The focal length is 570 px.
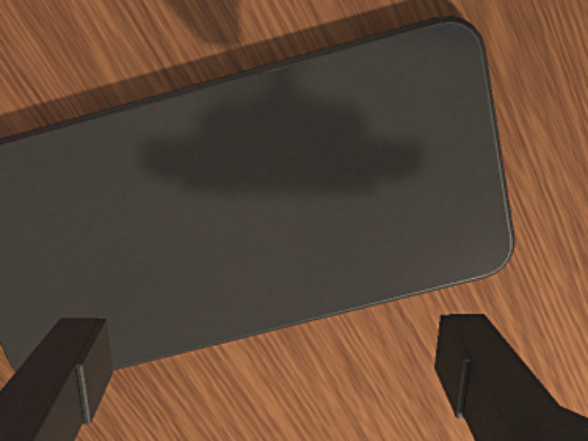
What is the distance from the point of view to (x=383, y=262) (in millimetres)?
169

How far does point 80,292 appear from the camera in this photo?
0.17m

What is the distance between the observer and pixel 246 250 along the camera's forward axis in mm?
167

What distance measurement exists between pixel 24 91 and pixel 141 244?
0.176 ft

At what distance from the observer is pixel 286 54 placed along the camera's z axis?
15.8 centimetres

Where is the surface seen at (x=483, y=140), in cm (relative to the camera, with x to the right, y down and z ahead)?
(5.3, -2.2, 15.8)

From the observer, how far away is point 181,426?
19.6 cm

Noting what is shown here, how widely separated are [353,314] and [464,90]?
7.7 centimetres

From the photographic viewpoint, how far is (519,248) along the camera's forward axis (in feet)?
0.58

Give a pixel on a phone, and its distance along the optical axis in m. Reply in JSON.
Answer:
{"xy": [240, 198], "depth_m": 0.162}

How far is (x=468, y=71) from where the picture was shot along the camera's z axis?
6.01 inches

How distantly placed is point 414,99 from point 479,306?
7.3 cm

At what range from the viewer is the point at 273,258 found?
0.17 m

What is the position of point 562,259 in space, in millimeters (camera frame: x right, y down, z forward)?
(85, 12, 179)
